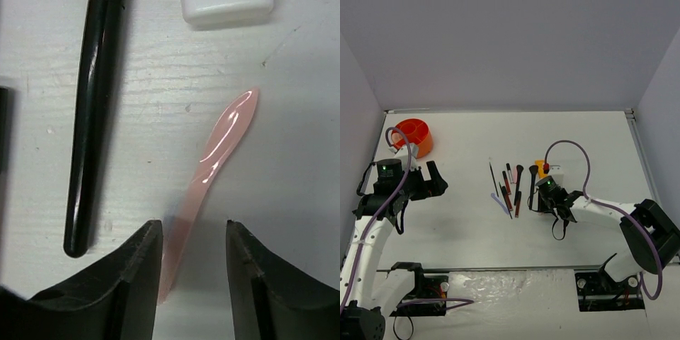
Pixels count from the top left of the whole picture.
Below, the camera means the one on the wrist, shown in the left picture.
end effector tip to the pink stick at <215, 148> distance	3 centimetres.
